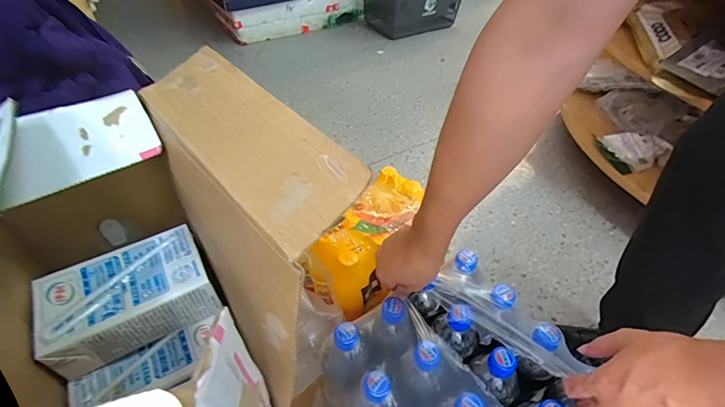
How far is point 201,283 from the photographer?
275 mm

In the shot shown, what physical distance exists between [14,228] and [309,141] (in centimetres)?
23.5

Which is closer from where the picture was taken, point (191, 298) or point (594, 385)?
point (191, 298)

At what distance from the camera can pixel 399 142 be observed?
1.156 meters

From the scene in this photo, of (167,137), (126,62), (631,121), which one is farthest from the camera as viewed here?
(631,121)

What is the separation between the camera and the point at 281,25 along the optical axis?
5.302ft

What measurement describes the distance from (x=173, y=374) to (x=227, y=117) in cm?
18.4

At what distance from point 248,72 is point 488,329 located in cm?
131.4

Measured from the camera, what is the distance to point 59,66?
290mm

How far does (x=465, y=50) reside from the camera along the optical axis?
1618mm

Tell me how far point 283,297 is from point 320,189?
0.061 metres

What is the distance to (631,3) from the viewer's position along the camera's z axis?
24.9 centimetres

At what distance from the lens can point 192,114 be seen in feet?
0.798

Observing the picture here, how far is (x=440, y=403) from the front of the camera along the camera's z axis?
454mm

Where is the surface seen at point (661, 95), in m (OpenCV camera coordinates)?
(0.727, -0.263, 0.942)

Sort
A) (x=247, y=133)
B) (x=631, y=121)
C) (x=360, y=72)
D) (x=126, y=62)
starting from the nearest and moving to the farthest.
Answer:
(x=247, y=133) < (x=126, y=62) < (x=631, y=121) < (x=360, y=72)

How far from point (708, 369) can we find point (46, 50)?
1.738ft

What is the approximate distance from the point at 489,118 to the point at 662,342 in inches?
9.05

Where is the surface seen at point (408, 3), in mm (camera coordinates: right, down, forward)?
(190, -823, 1597)

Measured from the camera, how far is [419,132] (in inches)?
47.00

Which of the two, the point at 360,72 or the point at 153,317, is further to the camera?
the point at 360,72

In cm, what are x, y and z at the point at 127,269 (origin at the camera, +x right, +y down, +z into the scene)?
(-16.8, 4.7, 27.7)

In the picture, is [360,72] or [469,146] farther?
[360,72]
